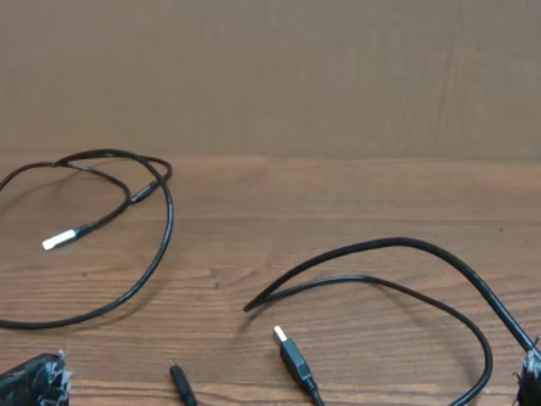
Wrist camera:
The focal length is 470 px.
**Is point (350, 283) in front of the brown cardboard wall at (313, 46), as seen from the camera?**
yes

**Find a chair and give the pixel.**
not visible

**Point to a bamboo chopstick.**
bamboo chopstick not visible

